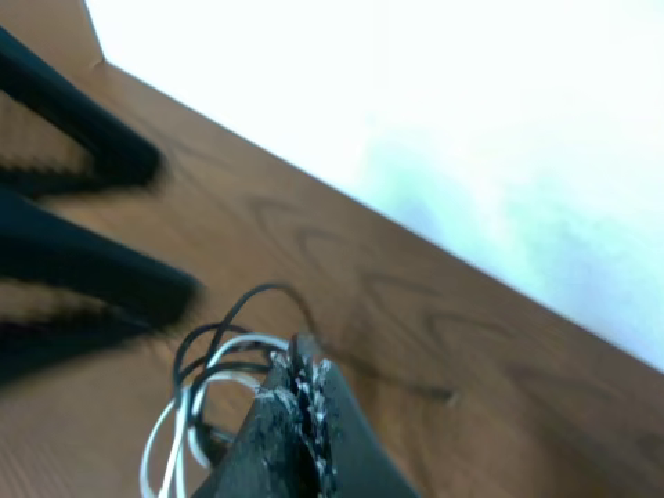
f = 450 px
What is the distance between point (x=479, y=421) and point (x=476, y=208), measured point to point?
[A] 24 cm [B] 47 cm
A
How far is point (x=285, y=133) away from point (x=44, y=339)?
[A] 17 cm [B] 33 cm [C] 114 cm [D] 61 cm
D
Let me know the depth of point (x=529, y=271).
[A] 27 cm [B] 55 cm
B
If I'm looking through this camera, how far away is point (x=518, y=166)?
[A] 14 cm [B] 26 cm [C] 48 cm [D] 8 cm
C
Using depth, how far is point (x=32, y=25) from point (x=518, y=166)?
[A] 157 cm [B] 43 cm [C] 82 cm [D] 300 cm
C
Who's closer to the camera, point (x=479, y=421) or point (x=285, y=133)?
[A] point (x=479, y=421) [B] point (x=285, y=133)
A
